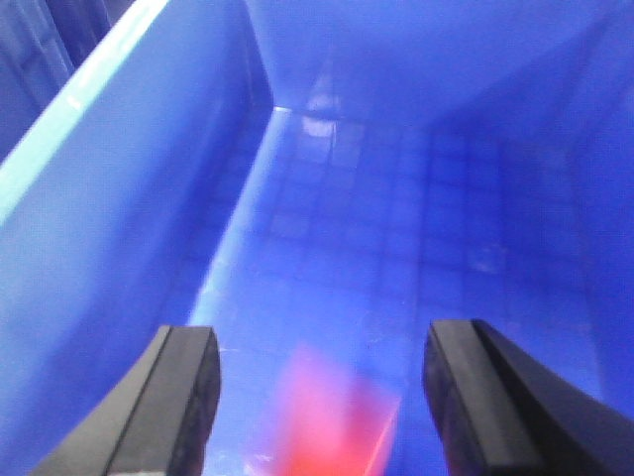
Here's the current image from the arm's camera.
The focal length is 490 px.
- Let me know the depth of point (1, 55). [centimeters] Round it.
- 35 centimeters
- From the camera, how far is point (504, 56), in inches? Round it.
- 16 inches
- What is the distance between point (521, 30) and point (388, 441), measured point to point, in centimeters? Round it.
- 32 centimeters
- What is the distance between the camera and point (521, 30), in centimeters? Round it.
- 39 centimeters
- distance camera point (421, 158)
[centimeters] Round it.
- 46 centimeters
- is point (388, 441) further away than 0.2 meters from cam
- yes
